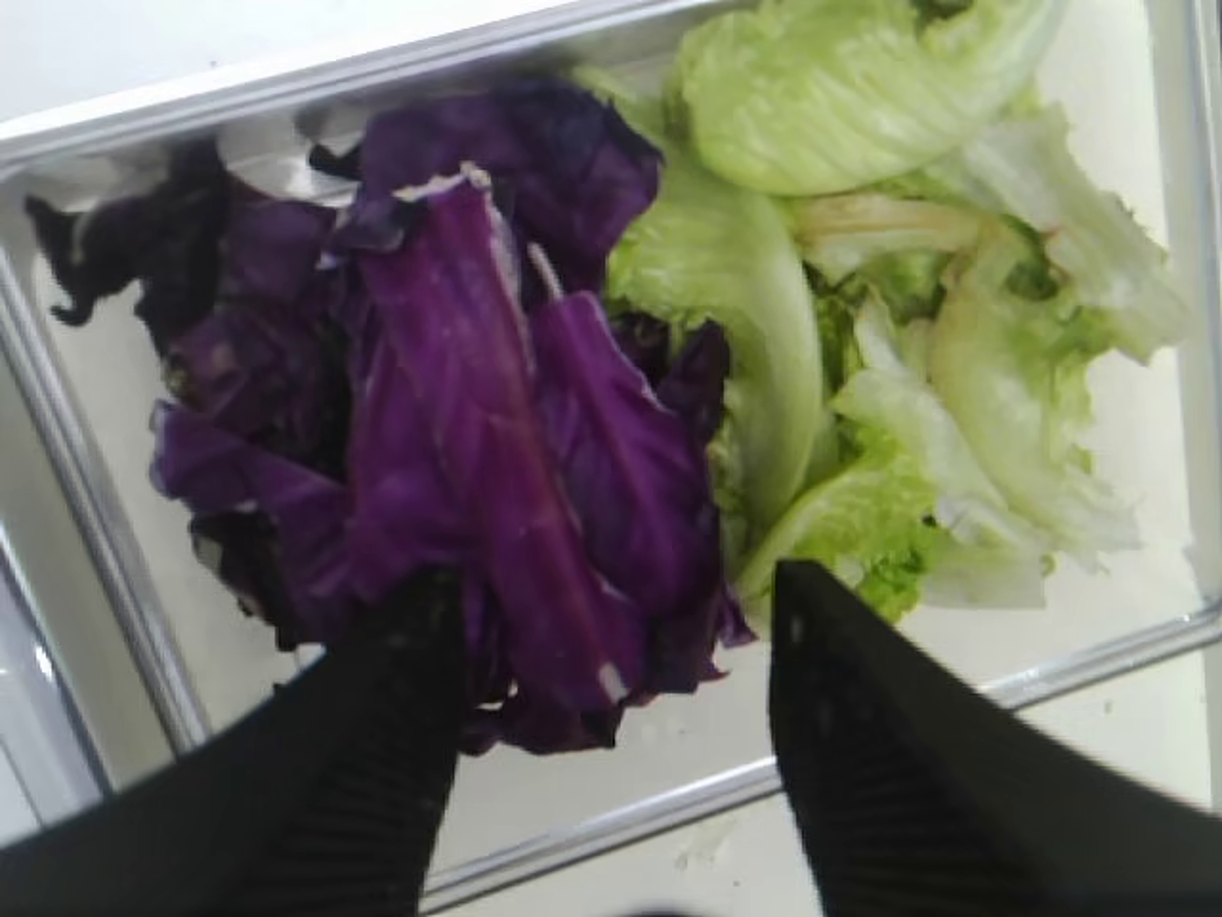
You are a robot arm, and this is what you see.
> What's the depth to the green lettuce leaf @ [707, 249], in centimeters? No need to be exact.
I'd say 16 cm.
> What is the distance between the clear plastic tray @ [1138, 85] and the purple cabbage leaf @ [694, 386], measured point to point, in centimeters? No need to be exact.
My estimate is 12 cm.
